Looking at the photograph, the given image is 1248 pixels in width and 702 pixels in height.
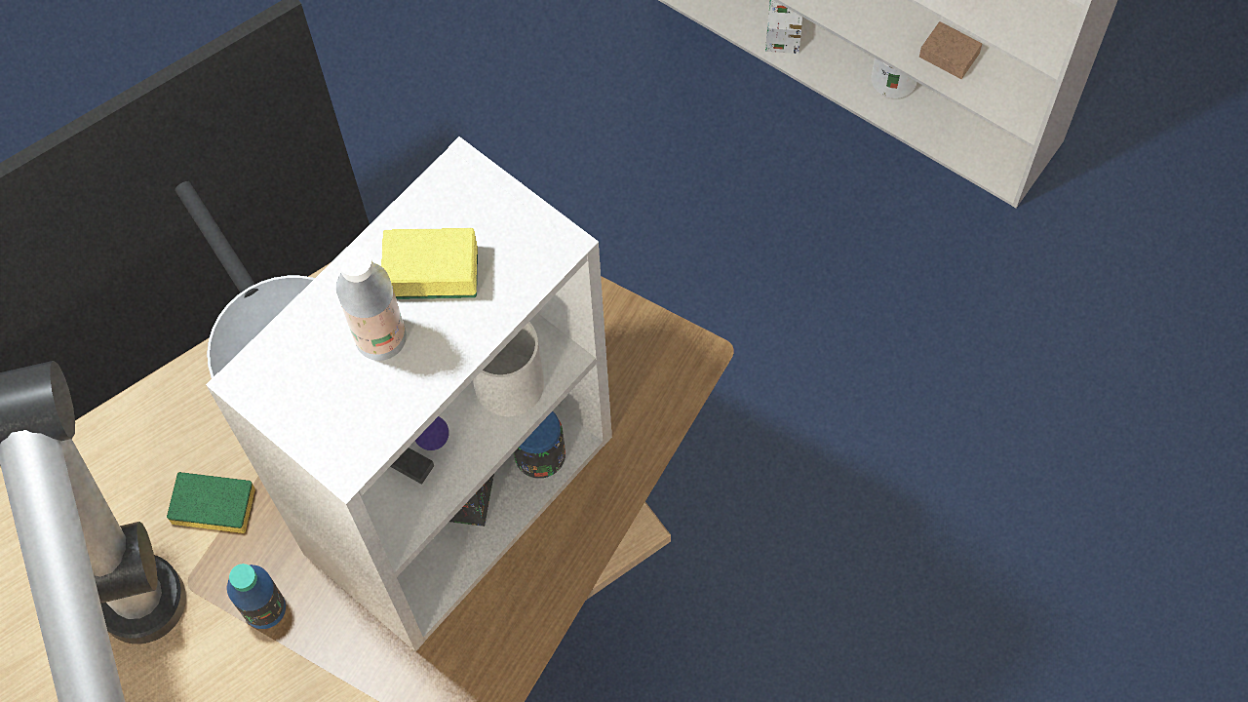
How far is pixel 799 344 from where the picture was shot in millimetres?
3242

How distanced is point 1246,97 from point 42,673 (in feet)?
7.798

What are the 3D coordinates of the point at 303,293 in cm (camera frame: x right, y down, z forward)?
(-32.2, -5.7, 185.0)

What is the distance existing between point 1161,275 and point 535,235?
5.768 feet

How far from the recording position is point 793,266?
330.5 cm

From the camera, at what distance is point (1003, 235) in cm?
332.2

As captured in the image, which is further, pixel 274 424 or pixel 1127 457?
pixel 1127 457

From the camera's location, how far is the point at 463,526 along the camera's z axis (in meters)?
2.297

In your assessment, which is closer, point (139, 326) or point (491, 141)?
point (139, 326)

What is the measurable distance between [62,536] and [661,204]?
1695 millimetres

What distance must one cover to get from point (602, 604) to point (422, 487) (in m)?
1.066

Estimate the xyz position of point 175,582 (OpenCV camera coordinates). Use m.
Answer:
(-0.549, 0.284, 2.256)

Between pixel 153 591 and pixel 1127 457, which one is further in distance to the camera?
pixel 1127 457

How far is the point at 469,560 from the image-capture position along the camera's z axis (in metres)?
2.279

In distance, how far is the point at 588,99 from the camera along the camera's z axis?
11.341 feet

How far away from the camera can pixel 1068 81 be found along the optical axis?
3017 mm

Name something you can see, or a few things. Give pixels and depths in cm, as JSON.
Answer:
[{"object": "ball", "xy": [434, 435], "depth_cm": 202.7}]

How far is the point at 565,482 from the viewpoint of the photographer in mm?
2320
